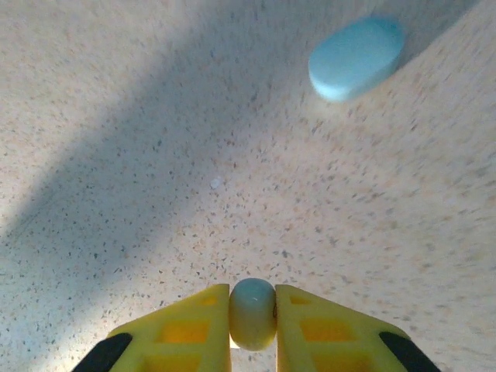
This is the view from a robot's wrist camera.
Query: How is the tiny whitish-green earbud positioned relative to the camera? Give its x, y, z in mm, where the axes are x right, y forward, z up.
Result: 1, 83, -36
